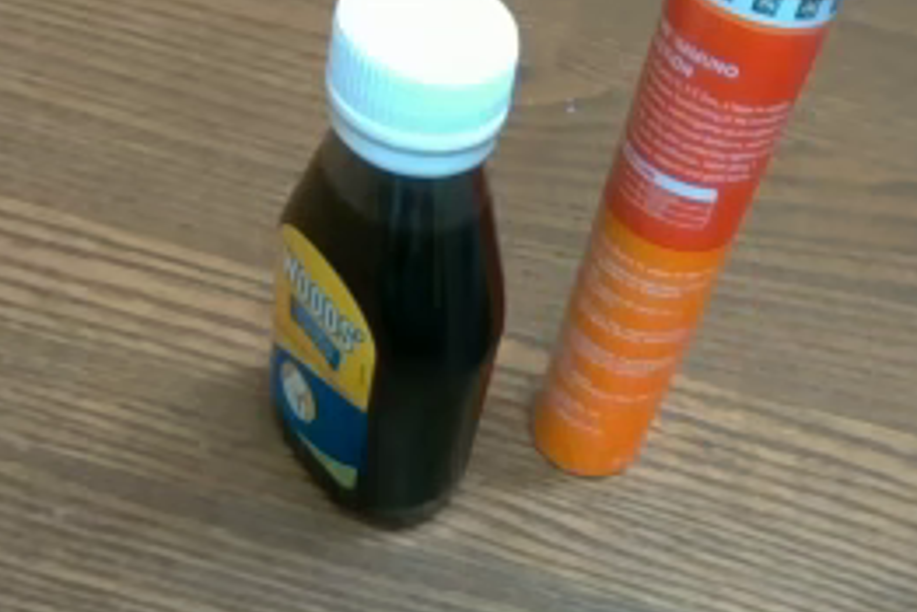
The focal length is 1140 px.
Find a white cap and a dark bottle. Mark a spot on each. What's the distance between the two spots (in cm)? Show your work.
White cap: at (421, 61), depth ≈ 17.2 cm
Dark bottle: at (390, 274), depth ≈ 19.9 cm
Gap across the image ≈ 3.0 cm
Depth gap = 19.9 - 17.2 = 2.7 cm
Total distance = √(gap across the image² + depth gap²) = √(3.0² + 2.7²) = 4.0 cm
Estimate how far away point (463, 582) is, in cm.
24.7
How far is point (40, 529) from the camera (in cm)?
23.4
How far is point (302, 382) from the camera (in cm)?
23.3
